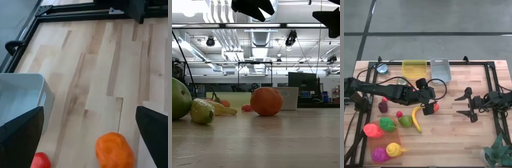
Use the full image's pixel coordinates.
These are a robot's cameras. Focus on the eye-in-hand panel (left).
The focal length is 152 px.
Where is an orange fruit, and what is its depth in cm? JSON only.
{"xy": [114, 149], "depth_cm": 25.7}
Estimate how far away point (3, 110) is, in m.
0.433
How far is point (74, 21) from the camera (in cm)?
55.0
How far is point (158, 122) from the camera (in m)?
0.081
